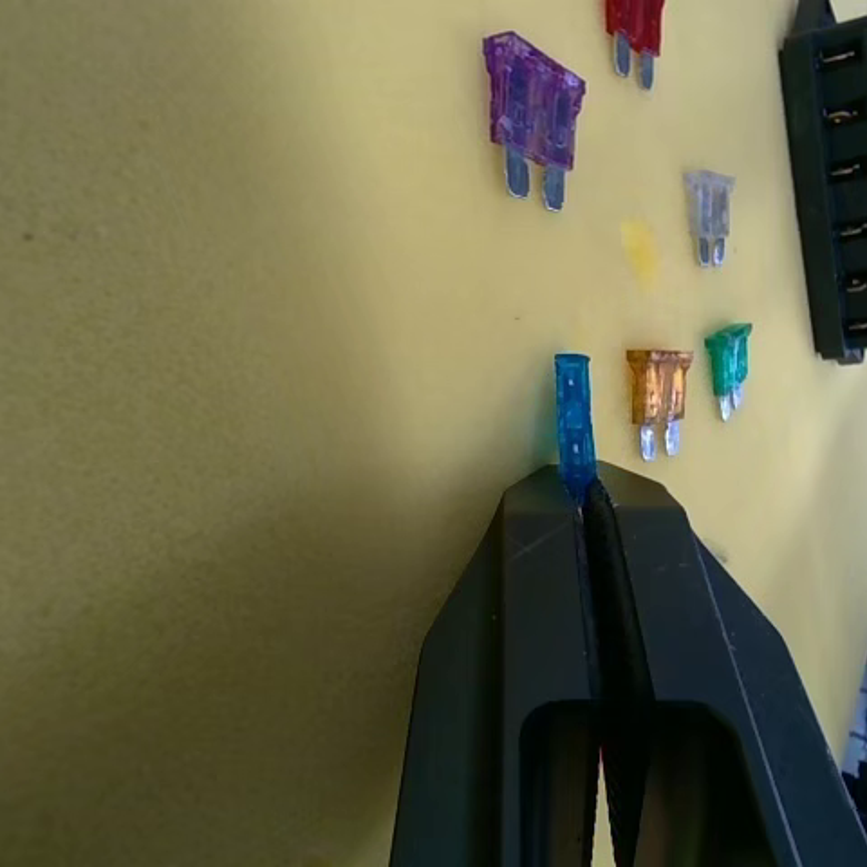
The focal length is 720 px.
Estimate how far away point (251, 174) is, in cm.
6.5
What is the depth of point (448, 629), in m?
0.070
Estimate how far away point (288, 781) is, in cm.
6.8
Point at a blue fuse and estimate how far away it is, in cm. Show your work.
Position in the image: (573, 412)
Opposite edges: (569, 352), (580, 502)
Apparent size = √((580 − 569)² + (502 − 352)²) = 150 px
Actual size ≈ 2.1 cm
Distance = focal length × actual size ÷ apparent size = 720 × 2.1 ÷ 150 = 10.1 cm
